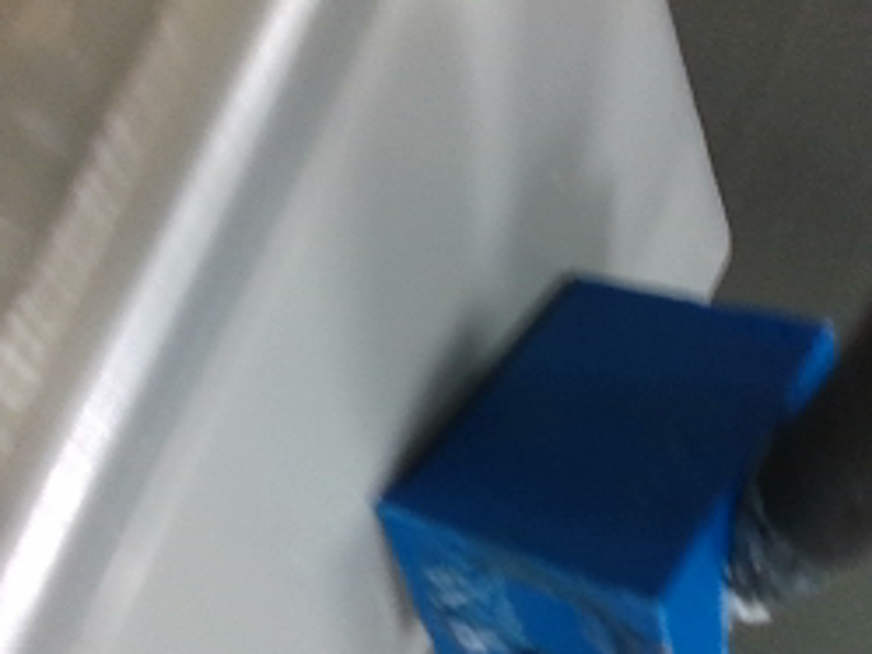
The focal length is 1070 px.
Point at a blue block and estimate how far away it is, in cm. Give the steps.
Position in the image: (607, 522)
Edge pixels: (407, 476), (727, 553)
Size in the image = sqrt((727 - 407)^2 + (553 - 476)^2) = 329 px
True size ≈ 4.0 cm
Depth = focal length * true size / size in the image = 1070 * 4.0 / 329 = 13.0 cm
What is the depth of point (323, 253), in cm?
10.2
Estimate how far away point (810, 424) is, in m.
0.11
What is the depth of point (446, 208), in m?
0.12
